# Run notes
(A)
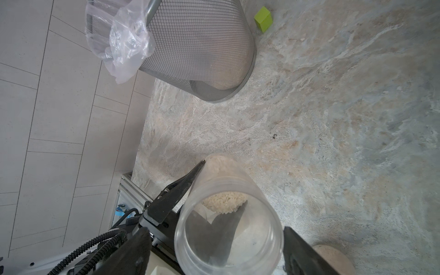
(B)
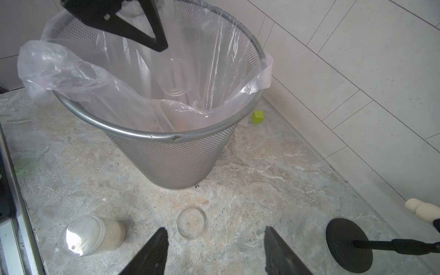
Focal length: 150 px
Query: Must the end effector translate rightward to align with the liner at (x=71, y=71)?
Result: no
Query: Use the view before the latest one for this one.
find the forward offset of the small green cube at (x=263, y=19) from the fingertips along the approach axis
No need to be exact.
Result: 40 cm more.
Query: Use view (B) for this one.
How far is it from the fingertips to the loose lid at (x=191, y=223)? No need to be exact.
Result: I'd put it at 31 cm.
